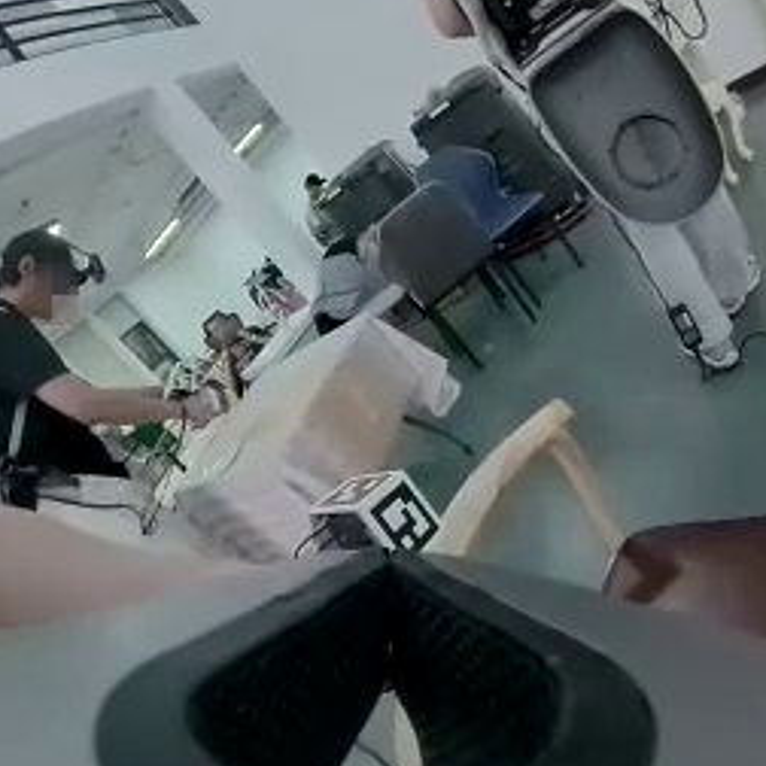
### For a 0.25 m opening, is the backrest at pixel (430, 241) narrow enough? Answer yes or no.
no

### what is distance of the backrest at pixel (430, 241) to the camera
approximately 1.68 m

